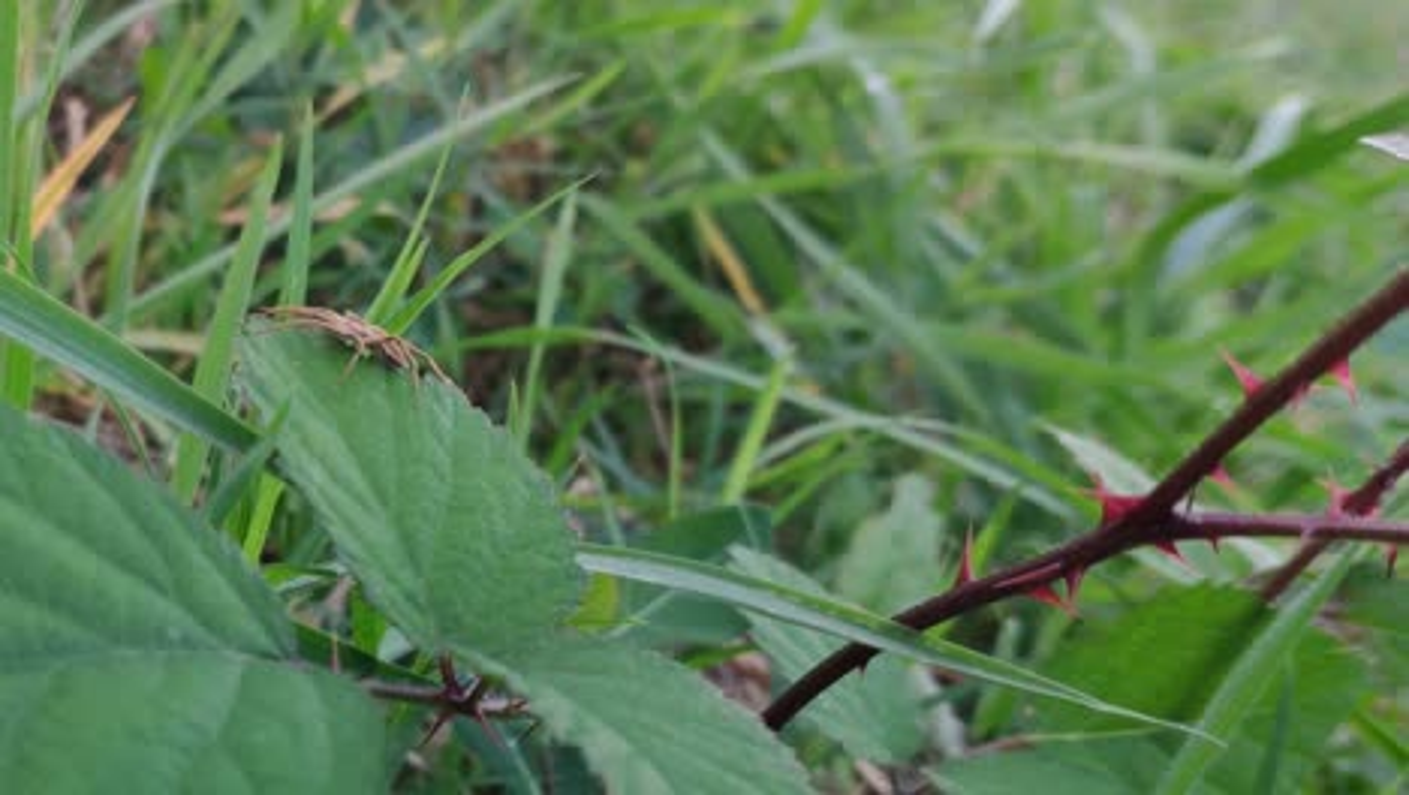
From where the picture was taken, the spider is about 40.6 centimeters away.
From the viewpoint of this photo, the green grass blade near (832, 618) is 42.2 centimeters away.
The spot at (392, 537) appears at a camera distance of 38.0 centimeters.
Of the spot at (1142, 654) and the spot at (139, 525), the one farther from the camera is the spot at (1142, 654).
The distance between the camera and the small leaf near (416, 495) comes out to 38.6 centimeters.
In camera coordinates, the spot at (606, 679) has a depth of 37.7 centimeters.
